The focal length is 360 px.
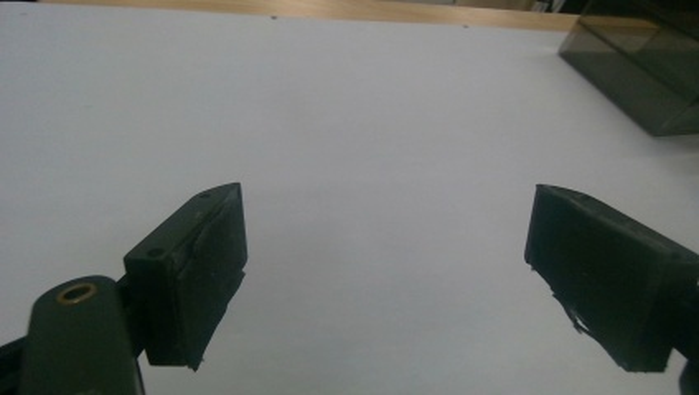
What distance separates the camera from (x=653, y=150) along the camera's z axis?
29.3cm

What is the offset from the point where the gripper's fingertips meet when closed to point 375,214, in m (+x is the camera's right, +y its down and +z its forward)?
(0.004, 0.007, 0.085)

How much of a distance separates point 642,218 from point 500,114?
120 mm

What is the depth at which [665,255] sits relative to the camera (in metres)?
0.064

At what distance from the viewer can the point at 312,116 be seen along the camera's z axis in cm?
24.5

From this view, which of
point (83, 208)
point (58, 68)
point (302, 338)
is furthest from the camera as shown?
point (58, 68)

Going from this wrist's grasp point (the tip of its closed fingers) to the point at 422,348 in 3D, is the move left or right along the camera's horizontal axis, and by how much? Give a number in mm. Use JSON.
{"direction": "right", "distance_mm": 21}

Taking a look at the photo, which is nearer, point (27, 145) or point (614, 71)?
point (27, 145)

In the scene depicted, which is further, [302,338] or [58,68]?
[58,68]

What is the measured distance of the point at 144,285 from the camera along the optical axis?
0.065 meters

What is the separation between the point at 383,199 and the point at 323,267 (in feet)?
0.186

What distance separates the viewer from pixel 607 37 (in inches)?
12.68

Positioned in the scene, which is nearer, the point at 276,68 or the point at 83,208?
the point at 83,208

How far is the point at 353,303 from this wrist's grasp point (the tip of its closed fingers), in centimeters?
6.8

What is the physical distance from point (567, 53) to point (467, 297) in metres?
0.318

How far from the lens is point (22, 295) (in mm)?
140

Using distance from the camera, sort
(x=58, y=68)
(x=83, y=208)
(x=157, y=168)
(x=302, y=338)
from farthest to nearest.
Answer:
(x=58, y=68)
(x=157, y=168)
(x=83, y=208)
(x=302, y=338)

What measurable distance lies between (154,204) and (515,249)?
19.1cm

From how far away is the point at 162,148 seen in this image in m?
0.202

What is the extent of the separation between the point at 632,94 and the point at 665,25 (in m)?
0.054

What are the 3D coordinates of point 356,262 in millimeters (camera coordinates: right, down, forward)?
(3, 32, 175)

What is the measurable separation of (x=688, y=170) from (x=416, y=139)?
0.228 metres

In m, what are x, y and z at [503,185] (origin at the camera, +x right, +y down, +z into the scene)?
(0.100, -0.008, 0.232)

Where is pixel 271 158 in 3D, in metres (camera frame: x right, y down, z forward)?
(-0.046, -0.023, 0.212)

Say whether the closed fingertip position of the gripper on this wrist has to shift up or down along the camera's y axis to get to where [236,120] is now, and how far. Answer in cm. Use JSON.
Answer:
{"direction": "up", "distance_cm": 5.1}

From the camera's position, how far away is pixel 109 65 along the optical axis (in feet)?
0.802

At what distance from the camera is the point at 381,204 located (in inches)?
7.97
